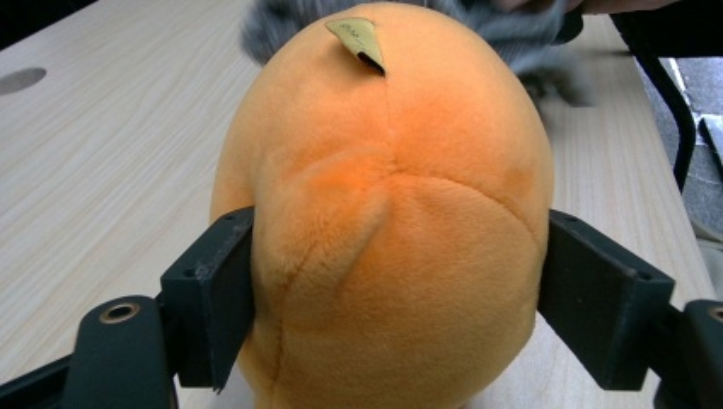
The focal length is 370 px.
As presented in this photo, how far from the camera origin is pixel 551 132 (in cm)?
22.6

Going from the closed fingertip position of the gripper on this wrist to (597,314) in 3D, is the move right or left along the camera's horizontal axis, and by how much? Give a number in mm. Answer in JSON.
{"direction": "right", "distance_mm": 35}

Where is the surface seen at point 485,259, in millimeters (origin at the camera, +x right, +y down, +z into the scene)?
(22, 10, 67)

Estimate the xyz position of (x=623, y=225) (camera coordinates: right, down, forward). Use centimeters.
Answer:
(12.5, 1.0, 17.6)

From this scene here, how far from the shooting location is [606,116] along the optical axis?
0.757ft

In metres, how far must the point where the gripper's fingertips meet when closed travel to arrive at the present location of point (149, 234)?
0.153

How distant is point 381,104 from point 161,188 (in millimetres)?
201

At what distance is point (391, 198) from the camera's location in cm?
6.3

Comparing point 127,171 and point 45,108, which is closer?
point 127,171

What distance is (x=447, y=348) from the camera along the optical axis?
2.70 inches

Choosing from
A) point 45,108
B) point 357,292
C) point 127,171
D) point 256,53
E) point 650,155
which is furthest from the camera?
point 45,108

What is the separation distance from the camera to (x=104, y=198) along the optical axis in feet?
0.731

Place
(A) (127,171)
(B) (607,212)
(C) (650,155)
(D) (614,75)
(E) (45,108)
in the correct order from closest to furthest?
(B) (607,212), (C) (650,155), (A) (127,171), (D) (614,75), (E) (45,108)

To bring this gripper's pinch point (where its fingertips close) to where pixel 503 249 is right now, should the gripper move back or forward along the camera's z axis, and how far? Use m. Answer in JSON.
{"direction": "back", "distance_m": 0.045}

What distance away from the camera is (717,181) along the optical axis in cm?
102.3

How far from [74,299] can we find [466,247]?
19.7 cm

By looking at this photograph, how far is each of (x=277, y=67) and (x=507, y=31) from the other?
0.416 feet

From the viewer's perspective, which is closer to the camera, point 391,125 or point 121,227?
point 391,125

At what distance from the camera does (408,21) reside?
0.076 metres

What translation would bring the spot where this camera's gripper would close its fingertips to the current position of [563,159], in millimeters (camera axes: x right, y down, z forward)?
(105, -33, 95)

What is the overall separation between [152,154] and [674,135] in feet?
4.749

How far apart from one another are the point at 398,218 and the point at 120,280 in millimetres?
176

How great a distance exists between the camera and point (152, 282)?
0.588ft

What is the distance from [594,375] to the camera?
71 mm

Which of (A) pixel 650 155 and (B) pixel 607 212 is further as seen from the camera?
(A) pixel 650 155

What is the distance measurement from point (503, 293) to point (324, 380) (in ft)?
0.126

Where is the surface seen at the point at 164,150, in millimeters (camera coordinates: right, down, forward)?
(-133, -36, 248)
